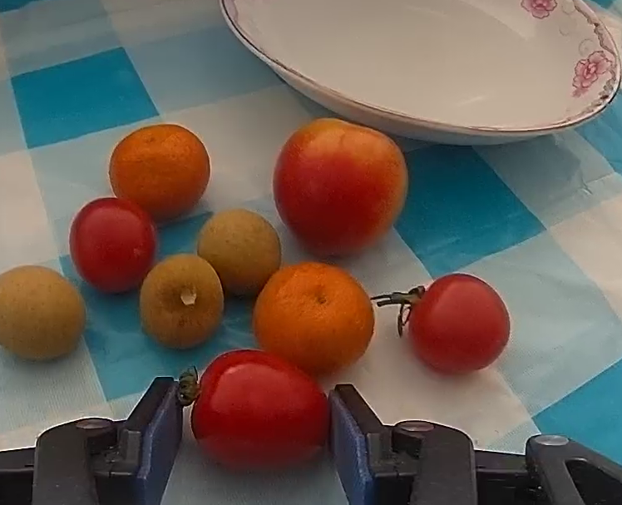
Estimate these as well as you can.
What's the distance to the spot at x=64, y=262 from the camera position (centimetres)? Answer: Depth: 18.6 centimetres.
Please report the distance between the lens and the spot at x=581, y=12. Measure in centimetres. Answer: About 26.8 centimetres from the camera.
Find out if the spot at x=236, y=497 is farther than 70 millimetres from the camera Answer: yes
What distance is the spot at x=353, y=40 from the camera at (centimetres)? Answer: Approximately 26.8 centimetres.
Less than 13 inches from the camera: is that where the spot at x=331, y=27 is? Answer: yes
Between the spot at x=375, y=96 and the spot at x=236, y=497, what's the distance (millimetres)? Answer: 162 millimetres
